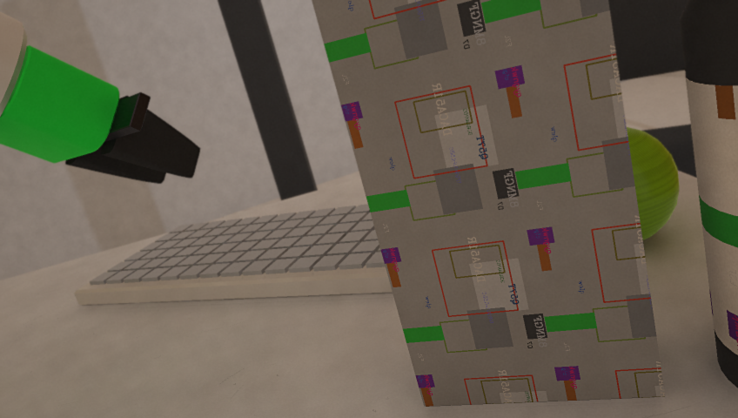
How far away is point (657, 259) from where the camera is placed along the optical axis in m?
0.34

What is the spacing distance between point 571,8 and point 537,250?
0.08 m

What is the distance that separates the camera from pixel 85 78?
0.30 meters

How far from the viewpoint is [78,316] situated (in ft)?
1.60

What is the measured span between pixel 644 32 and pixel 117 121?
60.09 inches

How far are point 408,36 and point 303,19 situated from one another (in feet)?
12.00

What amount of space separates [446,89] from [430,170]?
0.03 meters

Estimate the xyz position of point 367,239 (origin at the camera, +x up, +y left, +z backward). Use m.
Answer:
(-0.021, 0.001, -0.430)

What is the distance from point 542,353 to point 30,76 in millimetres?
247

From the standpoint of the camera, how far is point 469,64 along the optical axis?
0.699ft

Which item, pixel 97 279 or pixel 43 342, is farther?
pixel 97 279

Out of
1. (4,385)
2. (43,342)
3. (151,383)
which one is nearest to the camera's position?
(151,383)

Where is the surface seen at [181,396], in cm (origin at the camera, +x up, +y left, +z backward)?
(-9.7, 9.7, -33.2)

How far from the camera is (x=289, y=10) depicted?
12.038 ft

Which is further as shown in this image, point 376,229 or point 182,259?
point 182,259

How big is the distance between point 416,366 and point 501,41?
0.13m

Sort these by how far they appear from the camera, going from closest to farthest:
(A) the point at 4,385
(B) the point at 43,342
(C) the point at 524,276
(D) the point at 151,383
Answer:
(C) the point at 524,276
(D) the point at 151,383
(A) the point at 4,385
(B) the point at 43,342

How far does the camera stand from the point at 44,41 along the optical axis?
334.1 cm

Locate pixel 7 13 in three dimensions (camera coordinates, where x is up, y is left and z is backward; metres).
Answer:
(0.992, 1.836, -3.265)

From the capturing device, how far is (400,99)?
0.735 feet

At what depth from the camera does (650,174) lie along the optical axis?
12.88 inches

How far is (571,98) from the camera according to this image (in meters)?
0.21

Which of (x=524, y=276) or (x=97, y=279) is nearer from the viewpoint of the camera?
(x=524, y=276)
